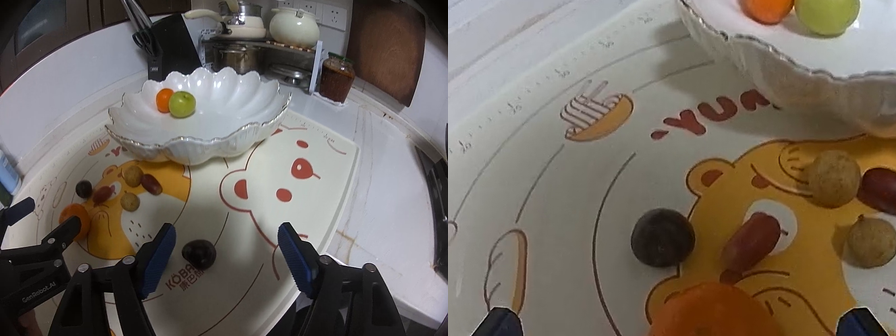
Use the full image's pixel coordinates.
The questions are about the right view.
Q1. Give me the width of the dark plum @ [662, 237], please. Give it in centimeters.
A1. 2.8

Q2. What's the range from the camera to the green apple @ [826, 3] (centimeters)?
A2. 25.4

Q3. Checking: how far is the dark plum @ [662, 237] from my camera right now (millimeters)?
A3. 176

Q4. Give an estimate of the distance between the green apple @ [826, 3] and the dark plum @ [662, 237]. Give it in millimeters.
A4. 204

